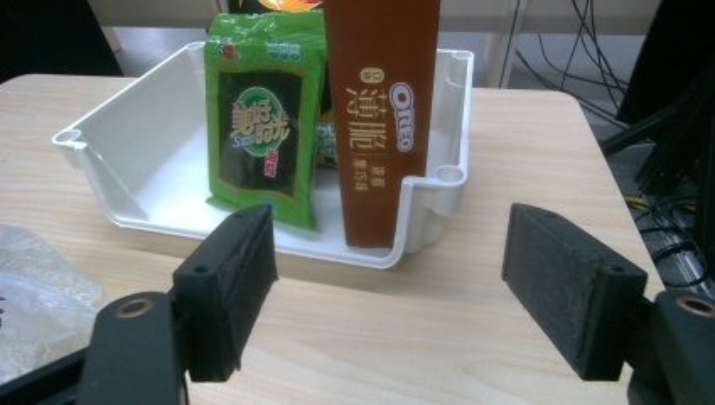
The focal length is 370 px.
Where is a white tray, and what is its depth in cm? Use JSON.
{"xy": [135, 144], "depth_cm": 32.8}
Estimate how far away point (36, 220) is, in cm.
32.3
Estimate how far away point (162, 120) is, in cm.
35.5
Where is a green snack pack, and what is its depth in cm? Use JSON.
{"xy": [263, 49], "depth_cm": 25.4}
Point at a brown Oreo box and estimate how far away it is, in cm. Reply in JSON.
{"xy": [380, 31], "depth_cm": 16.9}
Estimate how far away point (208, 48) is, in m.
0.274
